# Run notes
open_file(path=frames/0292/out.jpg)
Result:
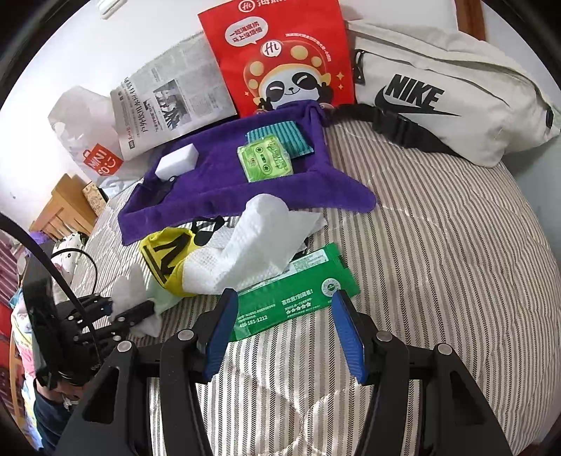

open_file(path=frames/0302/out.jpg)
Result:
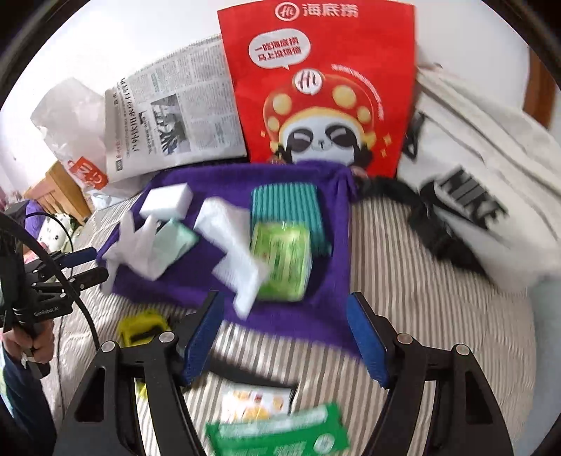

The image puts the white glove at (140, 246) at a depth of 23.8 cm.
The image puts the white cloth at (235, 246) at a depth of 17.6 cm.
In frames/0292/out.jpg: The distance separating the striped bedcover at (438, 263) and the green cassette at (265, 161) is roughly 22.9 cm.
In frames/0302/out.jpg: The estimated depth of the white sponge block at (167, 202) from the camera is 29.1 cm.
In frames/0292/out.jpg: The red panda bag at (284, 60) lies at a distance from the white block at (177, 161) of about 26.4 cm.
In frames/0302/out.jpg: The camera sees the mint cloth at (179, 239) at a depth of 27.1 cm.
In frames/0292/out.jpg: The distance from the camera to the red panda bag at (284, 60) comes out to 27.4 cm.
